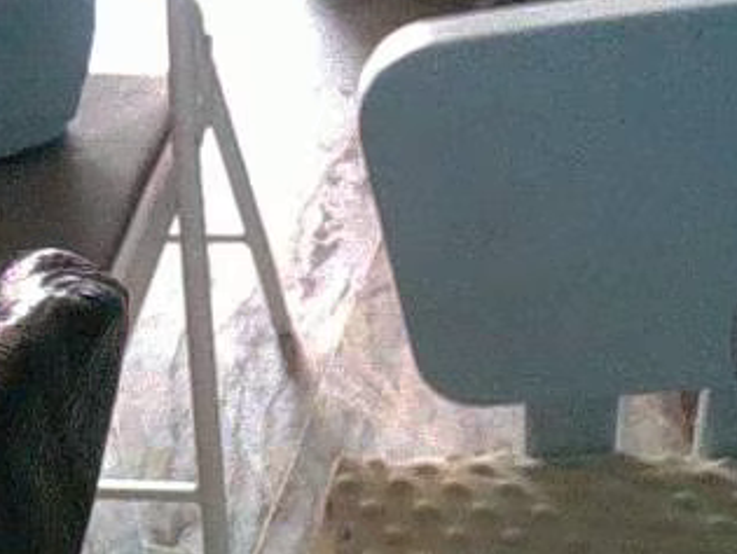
Question: Check if point (536, 162) is closer to camera than point (64, 298).
(1) Yes
(2) No
Answer: (2)

Question: Which is further off, point (338, 534) or point (249, 456)?
(1) point (338, 534)
(2) point (249, 456)
Answer: (2)

Question: Depth ordering question: point (548, 405) in front of point (352, 328) relative to the camera?
(1) Yes
(2) No
Answer: (1)

